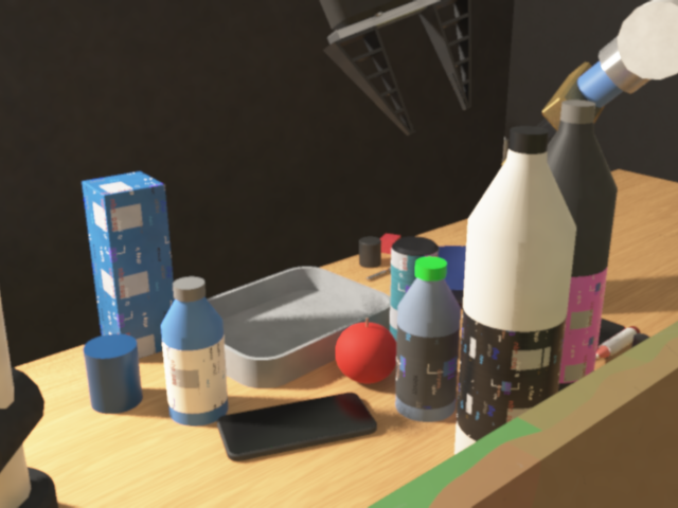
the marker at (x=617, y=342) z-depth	920 mm
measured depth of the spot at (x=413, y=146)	1694 mm
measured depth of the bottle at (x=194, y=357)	767 mm
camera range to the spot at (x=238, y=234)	1456 mm
